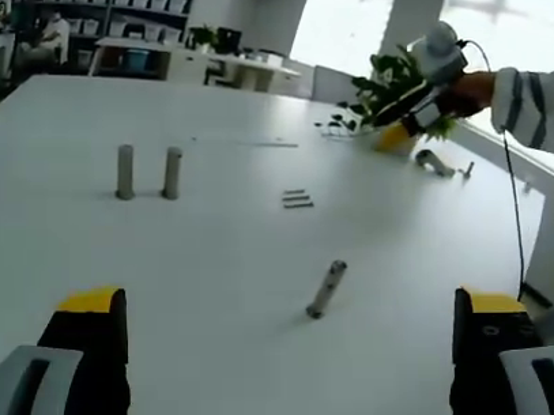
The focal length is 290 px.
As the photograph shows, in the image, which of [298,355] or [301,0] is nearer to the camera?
[298,355]

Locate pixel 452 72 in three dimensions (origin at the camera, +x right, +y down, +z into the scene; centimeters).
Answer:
(23.3, -17.0, 29.8)

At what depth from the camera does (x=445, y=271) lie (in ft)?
1.198

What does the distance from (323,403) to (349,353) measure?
58mm

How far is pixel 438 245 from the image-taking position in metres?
0.425

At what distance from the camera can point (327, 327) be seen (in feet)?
0.815

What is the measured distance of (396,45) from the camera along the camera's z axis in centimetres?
242.3

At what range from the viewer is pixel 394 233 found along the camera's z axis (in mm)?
429

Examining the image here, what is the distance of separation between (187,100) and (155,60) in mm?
4203

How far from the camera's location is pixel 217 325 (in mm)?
222

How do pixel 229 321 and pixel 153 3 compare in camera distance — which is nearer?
pixel 229 321

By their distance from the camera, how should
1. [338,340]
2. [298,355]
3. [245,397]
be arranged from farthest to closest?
1. [338,340]
2. [298,355]
3. [245,397]

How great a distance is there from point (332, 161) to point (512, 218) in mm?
612

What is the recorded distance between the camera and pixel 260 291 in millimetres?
269

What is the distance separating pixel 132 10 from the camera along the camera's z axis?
11.366ft

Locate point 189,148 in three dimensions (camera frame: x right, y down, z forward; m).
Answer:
(-0.159, -0.103, 0.499)

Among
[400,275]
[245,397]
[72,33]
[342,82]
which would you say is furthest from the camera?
[72,33]

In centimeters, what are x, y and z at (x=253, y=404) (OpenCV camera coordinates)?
(-1.7, 14.1, 16.9)

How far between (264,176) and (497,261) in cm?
46.6

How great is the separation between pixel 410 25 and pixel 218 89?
7.853 ft

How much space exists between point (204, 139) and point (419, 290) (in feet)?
1.538

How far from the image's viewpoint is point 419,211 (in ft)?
1.733

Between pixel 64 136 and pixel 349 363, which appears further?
pixel 64 136
